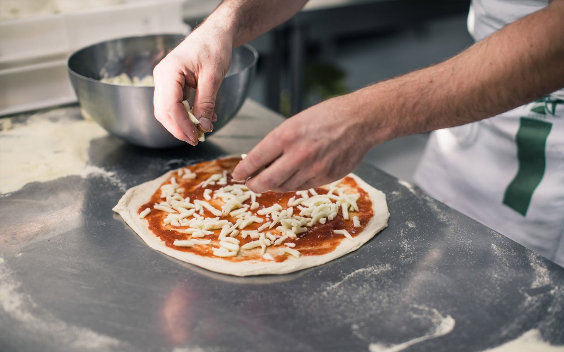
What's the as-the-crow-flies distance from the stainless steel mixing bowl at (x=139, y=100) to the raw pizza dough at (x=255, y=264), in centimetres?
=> ~29.5cm
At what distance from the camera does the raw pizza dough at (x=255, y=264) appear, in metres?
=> ~0.784m
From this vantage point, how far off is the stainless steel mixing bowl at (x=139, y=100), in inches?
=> ~36.8in
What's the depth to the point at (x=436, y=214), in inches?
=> ~34.6in
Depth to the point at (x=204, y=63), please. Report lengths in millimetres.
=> ~884mm
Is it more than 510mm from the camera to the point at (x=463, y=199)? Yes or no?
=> Yes
